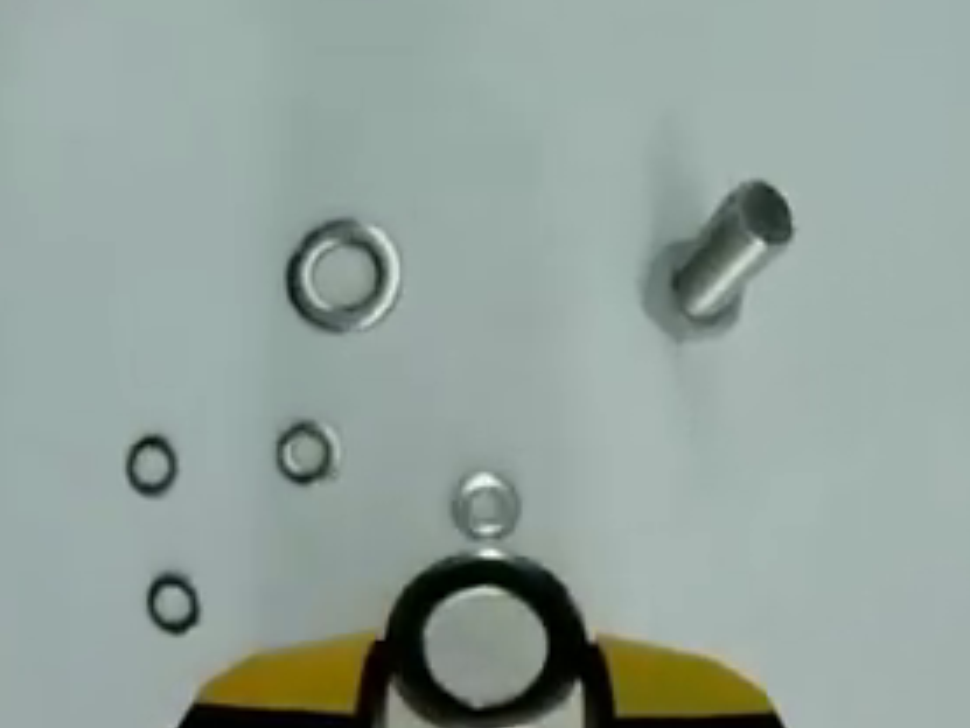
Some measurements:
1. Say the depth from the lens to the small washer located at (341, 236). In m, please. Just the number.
0.234
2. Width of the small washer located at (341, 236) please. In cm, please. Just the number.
3.5
